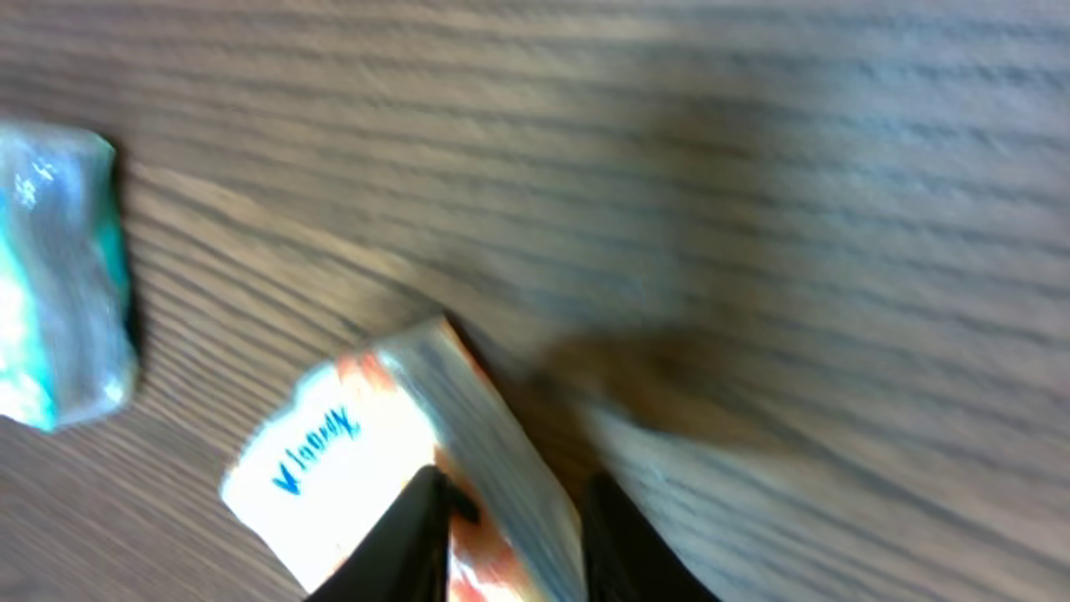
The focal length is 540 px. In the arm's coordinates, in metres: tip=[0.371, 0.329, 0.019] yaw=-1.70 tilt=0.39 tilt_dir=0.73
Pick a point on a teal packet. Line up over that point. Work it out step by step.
Teal packet: pixel (69, 358)
Spot straight below the gripper: (563, 440)
Gap right in the image: about -0.122 m
Gap up in the image: about 0.011 m
Image right, in the arm's axes = (cos(yaw), sin(yaw)) = (cos(-1.70), sin(-1.70)) = (-0.129, -0.992)
Image up, in the arm's axes = (-sin(yaw), cos(yaw)) = (0.992, -0.129)
Move = gap right * image right + gap up * image up = -0.122 * (-0.129, -0.992) + 0.011 * (0.992, -0.129) = (0.027, 0.120) m
Target = tip + move = (0.371, 0.329) + (0.027, 0.120) = (0.398, 0.449) m
Distance to move = sqrt(0.027^2 + 0.120^2) = 0.123 m
Already lined up (within 0.02 m)? 0.123 >= 0.02, so no
